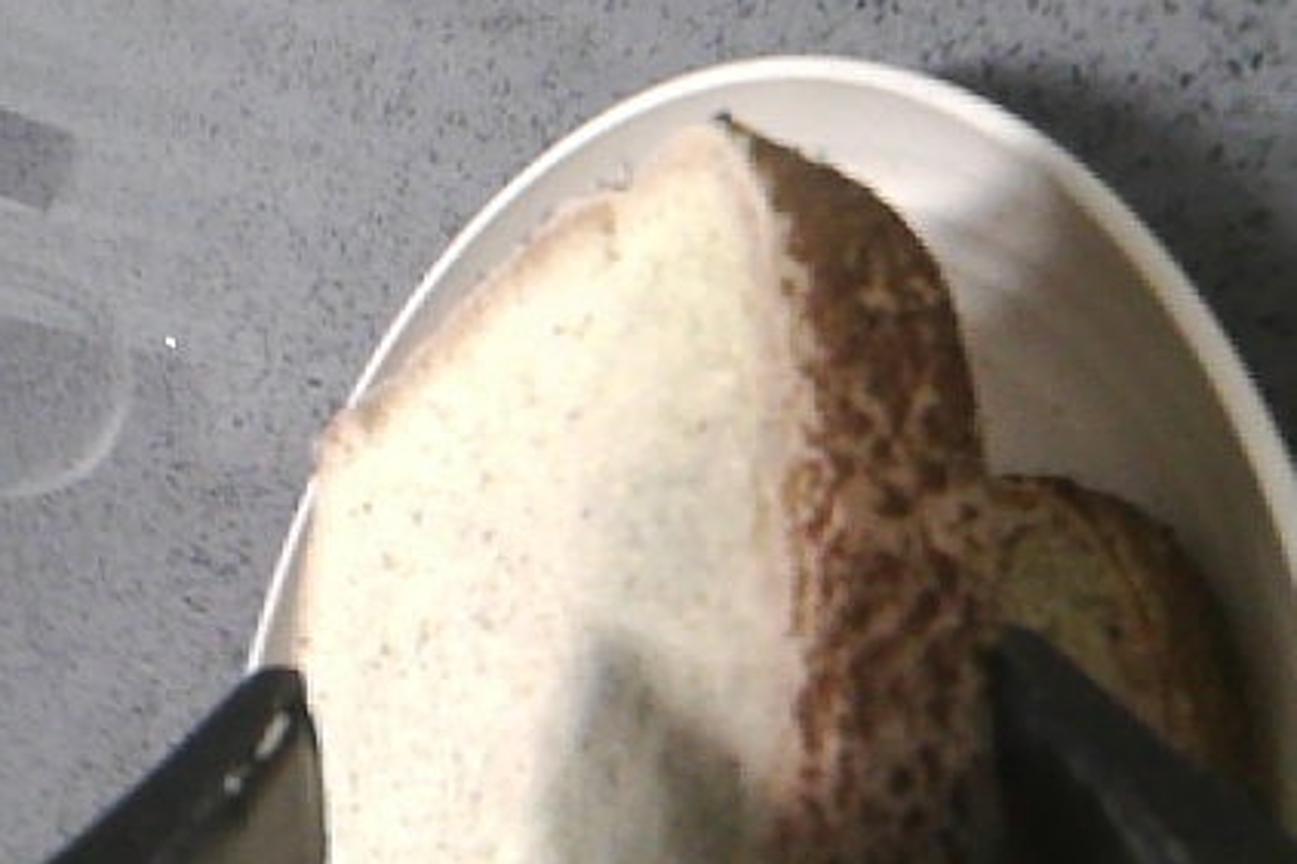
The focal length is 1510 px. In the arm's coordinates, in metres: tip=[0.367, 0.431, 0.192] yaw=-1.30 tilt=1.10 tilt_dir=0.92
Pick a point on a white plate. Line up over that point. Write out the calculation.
White plate: at (1114, 385)
Going straight down, the gripper lands at: (662, 764)
Gap right in the image ~ 0.006 m
Gap up in the image ~ 0.045 m
Image right, in the arm's axes = (cos(yaw), sin(yaw)) = (cos(-1.30), sin(-1.30)) = (0.267, -0.964)
Image up, in the arm's axes = (-sin(yaw), cos(yaw)) = (0.964, 0.267)
Move = gap right * image right + gap up * image up = 0.006 * (0.267, -0.964) + 0.045 * (0.964, 0.267) = (0.045, 0.006) m
Target = tip + move = (0.367, 0.431) + (0.045, 0.006) = (0.412, 0.437) m
Length of the move = sqrt(0.045**2 + 0.006**2) = 0.045 m
Lined up already (within 0.02 m)? 0.045 >= 0.02, so no
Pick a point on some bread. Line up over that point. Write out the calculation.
Bread: at (671, 554)
Going straight down, the gripper lands at: (662, 764)
Gap right in the image ~ 0.004 m
Gap up in the image ~ 0.015 m
Image right, in the arm's axes = (cos(yaw), sin(yaw)) = (cos(-1.30), sin(-1.30)) = (0.267, -0.964)
Image up, in the arm's axes = (-sin(yaw), cos(yaw)) = (0.964, 0.267)
Move = gap right * image right + gap up * image up = 0.004 * (0.267, -0.964) + 0.015 * (0.964, 0.267) = (0.016, 0.000) m
Target = tip + move = (0.367, 0.431) + (0.016, 0.000) = (0.383, 0.431) m
Length of the move = sqrt(0.016**2 + 0.000**2) = 0.016 m
Lined up already (within 0.02 m)? 0.016 < 0.02, so yes
